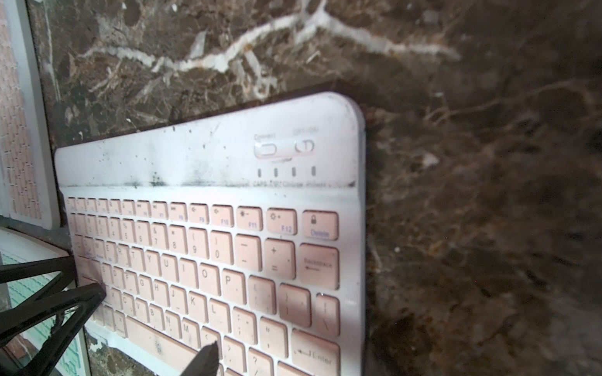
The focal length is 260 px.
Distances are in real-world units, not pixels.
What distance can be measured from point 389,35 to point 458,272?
0.227 feet

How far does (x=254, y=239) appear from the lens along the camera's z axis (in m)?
0.106

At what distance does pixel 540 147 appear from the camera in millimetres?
68

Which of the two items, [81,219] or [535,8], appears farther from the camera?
[81,219]

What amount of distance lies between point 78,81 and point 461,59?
234 millimetres

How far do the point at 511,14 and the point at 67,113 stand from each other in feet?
0.883

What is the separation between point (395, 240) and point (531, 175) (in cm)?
3.7

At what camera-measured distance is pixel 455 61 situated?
7.6 centimetres

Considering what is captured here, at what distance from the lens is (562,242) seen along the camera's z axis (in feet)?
0.218

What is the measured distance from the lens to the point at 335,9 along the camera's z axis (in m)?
0.090

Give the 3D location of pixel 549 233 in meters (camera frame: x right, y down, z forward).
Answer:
(0.062, 0.011, 0.068)

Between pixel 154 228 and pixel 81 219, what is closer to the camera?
pixel 154 228

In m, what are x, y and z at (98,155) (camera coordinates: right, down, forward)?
(-0.138, -0.020, 0.172)

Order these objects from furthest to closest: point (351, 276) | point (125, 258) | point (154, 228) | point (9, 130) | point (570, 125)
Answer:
point (9, 130) → point (125, 258) → point (154, 228) → point (351, 276) → point (570, 125)

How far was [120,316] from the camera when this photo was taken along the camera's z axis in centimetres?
17.3

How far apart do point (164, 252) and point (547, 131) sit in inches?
6.36

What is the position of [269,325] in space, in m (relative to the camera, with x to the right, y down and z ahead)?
(-0.013, 0.054, 0.105)

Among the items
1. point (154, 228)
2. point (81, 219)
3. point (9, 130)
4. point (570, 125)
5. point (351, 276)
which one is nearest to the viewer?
point (570, 125)

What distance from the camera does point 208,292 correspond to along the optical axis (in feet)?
0.404

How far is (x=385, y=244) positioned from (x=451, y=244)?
1.9cm

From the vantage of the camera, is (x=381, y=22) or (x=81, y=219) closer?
(x=381, y=22)

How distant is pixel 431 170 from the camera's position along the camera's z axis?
0.263 feet

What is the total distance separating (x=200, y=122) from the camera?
118 millimetres
